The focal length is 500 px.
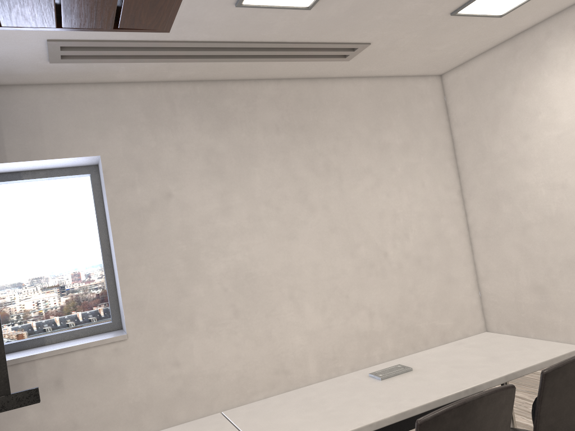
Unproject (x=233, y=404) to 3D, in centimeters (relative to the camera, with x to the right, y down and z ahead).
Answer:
(-45, 158, 416)

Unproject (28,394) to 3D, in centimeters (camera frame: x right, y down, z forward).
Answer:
(-157, 109, 303)

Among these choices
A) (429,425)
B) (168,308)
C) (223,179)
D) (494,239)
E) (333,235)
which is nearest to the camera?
(429,425)

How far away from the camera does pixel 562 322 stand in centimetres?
445

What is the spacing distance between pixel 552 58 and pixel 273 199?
2.66 meters

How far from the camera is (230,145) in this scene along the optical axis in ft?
14.4

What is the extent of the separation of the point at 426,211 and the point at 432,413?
3957 mm

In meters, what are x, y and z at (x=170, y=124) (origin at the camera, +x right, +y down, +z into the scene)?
(-0.98, -0.76, 4.19)

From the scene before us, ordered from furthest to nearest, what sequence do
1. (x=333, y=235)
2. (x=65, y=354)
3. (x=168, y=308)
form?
(x=333, y=235) → (x=168, y=308) → (x=65, y=354)

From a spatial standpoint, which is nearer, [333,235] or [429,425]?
[429,425]

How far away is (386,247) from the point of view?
4911 mm

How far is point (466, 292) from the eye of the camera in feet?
17.2

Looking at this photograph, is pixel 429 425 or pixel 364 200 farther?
pixel 364 200

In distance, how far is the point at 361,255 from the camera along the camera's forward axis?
479 cm

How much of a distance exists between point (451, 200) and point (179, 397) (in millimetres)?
3329

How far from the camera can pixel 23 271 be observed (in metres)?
4.03

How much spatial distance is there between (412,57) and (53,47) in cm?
306

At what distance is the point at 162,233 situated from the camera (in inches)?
160

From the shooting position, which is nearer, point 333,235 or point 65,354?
point 65,354

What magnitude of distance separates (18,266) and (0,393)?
1.31 meters

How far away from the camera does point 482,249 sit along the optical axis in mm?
5207

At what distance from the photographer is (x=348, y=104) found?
16.1 ft

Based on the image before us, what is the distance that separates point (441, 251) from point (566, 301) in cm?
123
